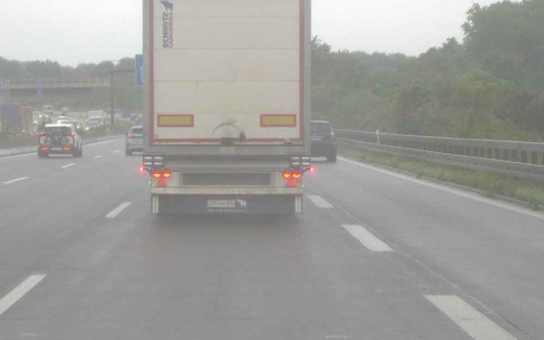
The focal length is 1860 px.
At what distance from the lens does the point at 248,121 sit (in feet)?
91.2

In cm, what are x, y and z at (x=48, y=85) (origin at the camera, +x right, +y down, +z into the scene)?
(-332, -124, 2754)

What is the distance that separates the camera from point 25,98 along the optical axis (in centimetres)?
2760

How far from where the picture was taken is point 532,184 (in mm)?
38286

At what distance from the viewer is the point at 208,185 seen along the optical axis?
27.8m

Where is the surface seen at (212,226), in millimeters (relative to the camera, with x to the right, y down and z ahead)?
(-882, 834, 27749)

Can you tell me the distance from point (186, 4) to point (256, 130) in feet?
7.02

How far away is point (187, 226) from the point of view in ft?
91.1

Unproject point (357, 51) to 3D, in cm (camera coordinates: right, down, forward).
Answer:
(128, -175, 2771)

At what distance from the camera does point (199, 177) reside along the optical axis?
27.8 metres

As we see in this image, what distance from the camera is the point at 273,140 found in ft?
91.1

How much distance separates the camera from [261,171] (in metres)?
27.7

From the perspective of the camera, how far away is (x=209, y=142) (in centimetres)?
2779

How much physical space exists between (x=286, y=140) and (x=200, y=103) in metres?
1.40
